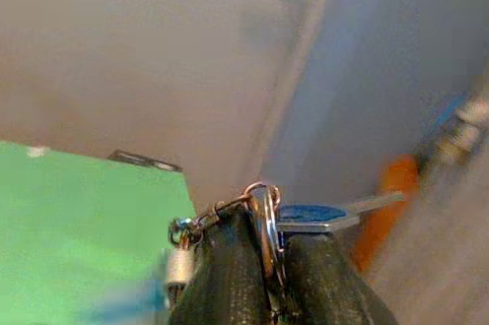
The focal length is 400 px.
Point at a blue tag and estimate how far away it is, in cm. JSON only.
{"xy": [302, 213], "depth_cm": 8.9}
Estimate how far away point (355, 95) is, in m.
0.983
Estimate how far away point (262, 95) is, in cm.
97.8
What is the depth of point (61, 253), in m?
0.430
